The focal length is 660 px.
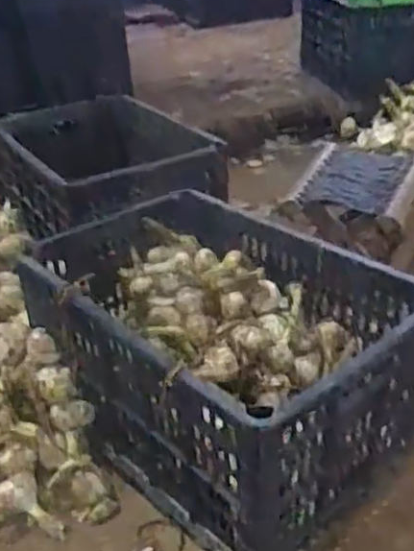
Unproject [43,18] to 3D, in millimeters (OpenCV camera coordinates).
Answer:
(-302, -472, 1254)

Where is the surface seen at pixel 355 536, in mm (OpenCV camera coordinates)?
(163, 286, 710)

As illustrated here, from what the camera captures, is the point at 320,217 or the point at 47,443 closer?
the point at 47,443

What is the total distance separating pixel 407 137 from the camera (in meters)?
1.583

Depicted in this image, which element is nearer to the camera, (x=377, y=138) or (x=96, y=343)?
(x=96, y=343)

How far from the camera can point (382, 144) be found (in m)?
1.484

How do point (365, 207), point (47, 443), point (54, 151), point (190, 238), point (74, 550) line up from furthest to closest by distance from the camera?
point (54, 151), point (365, 207), point (190, 238), point (47, 443), point (74, 550)

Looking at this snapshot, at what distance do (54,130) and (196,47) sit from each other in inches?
40.62

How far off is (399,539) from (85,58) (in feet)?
3.252

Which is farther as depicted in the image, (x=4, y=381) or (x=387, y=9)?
(x=387, y=9)

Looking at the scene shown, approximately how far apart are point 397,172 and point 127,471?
0.666 metres

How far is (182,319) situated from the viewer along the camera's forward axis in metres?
0.783

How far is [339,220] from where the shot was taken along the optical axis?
3.643ft

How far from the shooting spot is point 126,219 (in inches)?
35.78

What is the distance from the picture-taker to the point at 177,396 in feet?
2.296

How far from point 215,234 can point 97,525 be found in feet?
1.367

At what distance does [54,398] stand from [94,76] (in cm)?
73.4

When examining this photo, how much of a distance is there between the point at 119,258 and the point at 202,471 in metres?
0.383

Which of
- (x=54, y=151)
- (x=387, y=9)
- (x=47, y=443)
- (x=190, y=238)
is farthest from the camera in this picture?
(x=387, y=9)

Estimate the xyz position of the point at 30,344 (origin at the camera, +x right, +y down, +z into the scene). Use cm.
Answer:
(-21.2, 8.3, 78.5)

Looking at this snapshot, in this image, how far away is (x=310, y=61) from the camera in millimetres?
2062

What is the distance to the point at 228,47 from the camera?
2.137 metres

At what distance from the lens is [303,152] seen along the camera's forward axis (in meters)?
1.681
